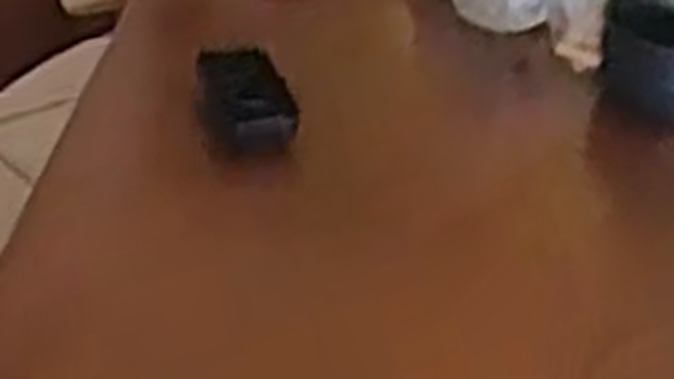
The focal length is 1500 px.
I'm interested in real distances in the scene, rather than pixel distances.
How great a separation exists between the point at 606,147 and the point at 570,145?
2.5 centimetres

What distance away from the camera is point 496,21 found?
1.090 meters

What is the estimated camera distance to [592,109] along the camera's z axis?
42.24 inches

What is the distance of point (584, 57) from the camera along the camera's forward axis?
3.566ft

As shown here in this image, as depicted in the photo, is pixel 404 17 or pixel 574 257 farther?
pixel 404 17

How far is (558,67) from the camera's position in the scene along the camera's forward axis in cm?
109.6

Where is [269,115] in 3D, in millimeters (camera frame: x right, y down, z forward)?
(-43, -47, 947)

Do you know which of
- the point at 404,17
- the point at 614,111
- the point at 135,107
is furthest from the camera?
the point at 404,17

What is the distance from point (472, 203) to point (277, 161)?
0.587 ft

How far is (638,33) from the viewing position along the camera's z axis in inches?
41.88

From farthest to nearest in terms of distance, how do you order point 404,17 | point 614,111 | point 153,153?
point 404,17 → point 614,111 → point 153,153

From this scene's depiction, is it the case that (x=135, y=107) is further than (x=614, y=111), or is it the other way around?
(x=614, y=111)

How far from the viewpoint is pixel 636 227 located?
1052 millimetres

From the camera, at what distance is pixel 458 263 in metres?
1.057

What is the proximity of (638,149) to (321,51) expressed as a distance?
254 millimetres

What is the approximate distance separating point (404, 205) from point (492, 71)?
132 mm

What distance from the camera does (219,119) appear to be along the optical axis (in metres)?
0.925

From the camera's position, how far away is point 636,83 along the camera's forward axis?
3.500 feet

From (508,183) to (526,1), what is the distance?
0.435 feet

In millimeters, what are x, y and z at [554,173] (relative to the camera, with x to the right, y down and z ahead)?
(153, -12, 1066)

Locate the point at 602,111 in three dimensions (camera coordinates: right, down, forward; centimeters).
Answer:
(18.7, -5.6, 107.3)

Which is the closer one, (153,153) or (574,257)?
(153,153)

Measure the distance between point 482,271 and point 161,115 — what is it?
27.1 centimetres
